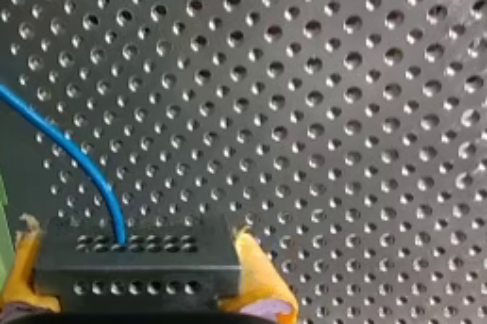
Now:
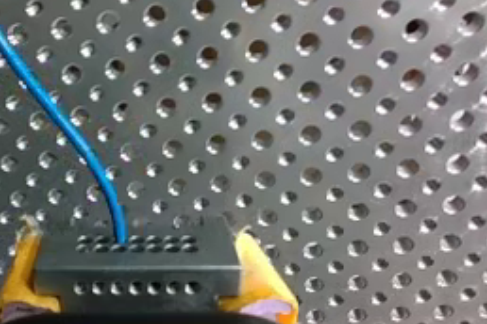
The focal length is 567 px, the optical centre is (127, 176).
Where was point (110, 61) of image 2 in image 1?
[203, 102]
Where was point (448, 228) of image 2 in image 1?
[456, 226]
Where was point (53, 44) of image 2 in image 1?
[162, 89]
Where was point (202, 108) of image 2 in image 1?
[271, 136]
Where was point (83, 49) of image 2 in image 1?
[184, 93]
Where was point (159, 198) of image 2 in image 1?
[235, 200]
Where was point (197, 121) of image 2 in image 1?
[266, 145]
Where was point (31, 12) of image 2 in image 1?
[147, 67]
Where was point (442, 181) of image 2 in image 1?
[452, 192]
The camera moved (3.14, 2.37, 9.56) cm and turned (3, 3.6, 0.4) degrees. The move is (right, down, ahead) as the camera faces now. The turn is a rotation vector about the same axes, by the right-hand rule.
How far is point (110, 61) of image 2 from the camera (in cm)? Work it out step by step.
In image 1: (203, 102)
Lens distortion: small
Corrected for the turn = (203, 102) rotated by (-3, -3.6, -0.4) degrees = (166, 132)
Parallax in y = 132 - 61 = 71 px
Pixels from centre = 132 - 176 = -44 px
Depth = (focal length × move down - pixels from centre × move ahead) / parallax = (567 × 2.37 - (-44) × 9.56) / 71 = (1343.79 - (-420.64)) / 71 = 1764.43 / 71 = 24.9 cm
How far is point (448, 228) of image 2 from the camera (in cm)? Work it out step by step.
In image 1: (456, 226)
Lens distortion: small
Corrected for the turn = (456, 226) rotated by (-3, -3.6, -0.4) degrees = (412, 252)
Parallax in x = 412 - 448 = -36 px
Pixels from centre = 412 - 127 = 285 px
Depth = (focal length × move right - pixels from centre × move ahead) / parallax = (567 × 3.14 - 285 × 9.56) / (-36) = (1780.38 - 2724.6) / (-36) = -944.22 / (-36) = 26.2 cm
